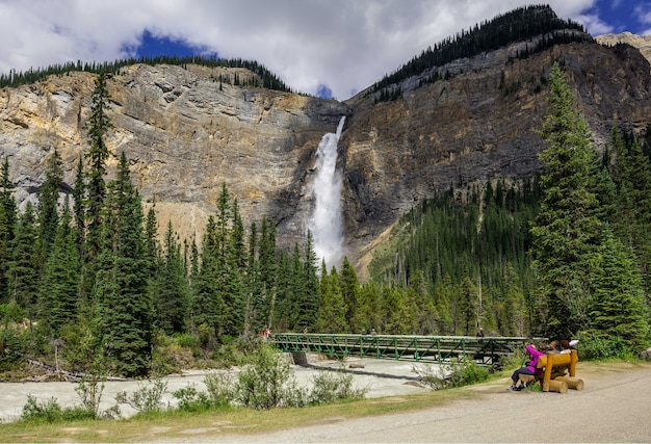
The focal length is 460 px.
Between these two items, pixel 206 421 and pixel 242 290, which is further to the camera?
pixel 242 290

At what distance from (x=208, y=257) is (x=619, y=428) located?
5293 cm

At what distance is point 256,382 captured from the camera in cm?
1257

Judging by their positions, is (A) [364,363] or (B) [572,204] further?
(A) [364,363]

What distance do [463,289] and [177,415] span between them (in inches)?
2760

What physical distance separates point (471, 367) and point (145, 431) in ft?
37.1

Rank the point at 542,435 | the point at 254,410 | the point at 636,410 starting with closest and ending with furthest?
the point at 542,435
the point at 636,410
the point at 254,410

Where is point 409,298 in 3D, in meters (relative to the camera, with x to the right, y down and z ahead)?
(12.69, 11.67, 69.50)

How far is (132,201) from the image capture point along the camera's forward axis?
111 ft

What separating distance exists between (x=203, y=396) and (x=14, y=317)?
3754 cm

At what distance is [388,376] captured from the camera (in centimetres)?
3209

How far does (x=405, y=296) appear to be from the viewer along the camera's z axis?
69.8 m

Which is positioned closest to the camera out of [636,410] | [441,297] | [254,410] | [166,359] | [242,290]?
[636,410]

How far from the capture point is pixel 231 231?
68.0 metres

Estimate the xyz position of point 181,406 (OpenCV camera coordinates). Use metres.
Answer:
(-3.59, 4.59, 11.42)

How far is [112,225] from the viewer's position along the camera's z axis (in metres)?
33.0

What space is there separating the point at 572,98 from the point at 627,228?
21.3 metres

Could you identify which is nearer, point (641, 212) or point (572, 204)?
point (572, 204)

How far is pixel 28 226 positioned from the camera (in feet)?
188

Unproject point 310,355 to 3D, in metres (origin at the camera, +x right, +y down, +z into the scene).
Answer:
(-1.48, 13.02, 44.84)

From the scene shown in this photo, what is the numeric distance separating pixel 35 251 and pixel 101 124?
1175 inches

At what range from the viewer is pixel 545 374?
36.0ft

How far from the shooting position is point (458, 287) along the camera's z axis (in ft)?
254
